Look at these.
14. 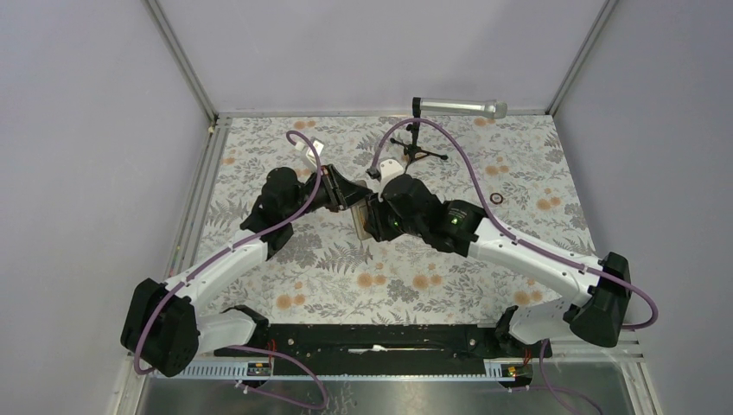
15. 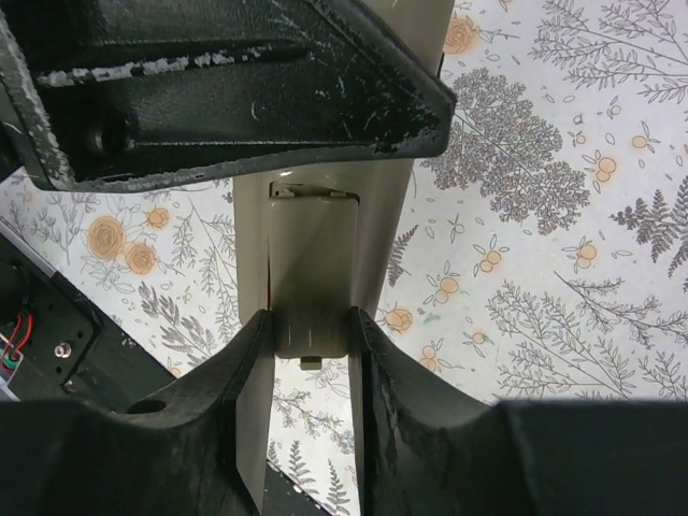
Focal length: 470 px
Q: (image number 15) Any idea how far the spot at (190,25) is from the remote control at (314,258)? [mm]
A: 66 millimeters
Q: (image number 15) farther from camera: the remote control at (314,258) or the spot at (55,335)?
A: the spot at (55,335)
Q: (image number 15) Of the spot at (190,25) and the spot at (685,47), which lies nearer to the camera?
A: the spot at (190,25)
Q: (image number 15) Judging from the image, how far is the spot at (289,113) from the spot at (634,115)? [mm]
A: 313 millimeters
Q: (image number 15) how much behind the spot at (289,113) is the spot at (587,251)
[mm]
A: 230 millimeters
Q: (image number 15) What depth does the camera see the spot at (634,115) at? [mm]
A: 323 millimeters
